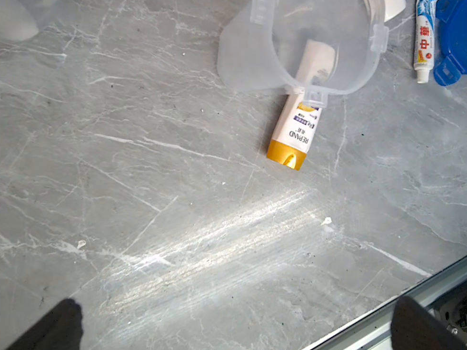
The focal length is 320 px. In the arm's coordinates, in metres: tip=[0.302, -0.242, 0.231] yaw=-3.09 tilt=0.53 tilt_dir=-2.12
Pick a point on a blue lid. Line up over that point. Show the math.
Blue lid: at (462, 15)
Spot straight below the gripper: (166, 183)
Offset right in the picture ≈ 0.344 m
Offset up in the picture ≈ 0.170 m
Picture right, in the arm's axes = (cos(yaw), sin(yaw)) = (cos(-3.09), sin(-3.09)) = (-0.999, -0.052)
Picture up, in the arm's axes = (-sin(yaw), cos(yaw)) = (0.052, -0.999)
Move = offset right × picture right + offset up × picture up = 0.344 × (-0.999, -0.052) + 0.170 × (0.052, -0.999) = (-0.335, -0.188) m
Target = tip + move = (0.302, -0.242) + (-0.335, -0.188) = (-0.033, -0.430) m
Distance to move = √((-0.335)² + (-0.188)²) = 0.384 m
Lined up already (within 0.02 m)? 0.384 ≥ 0.02, so no
